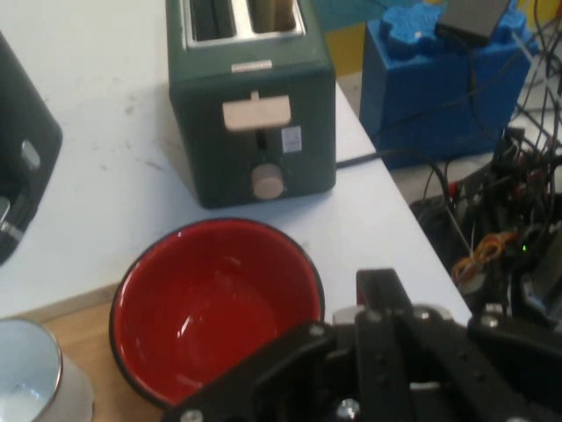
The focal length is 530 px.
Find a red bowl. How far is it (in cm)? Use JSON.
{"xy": [216, 303], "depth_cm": 44.3}
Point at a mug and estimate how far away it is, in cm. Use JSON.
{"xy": [30, 378], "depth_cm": 40.8}
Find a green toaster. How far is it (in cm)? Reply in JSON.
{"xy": [255, 114], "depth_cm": 38.7}
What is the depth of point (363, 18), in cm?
135.0
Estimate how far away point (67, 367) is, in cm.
37.8
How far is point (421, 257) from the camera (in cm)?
47.4
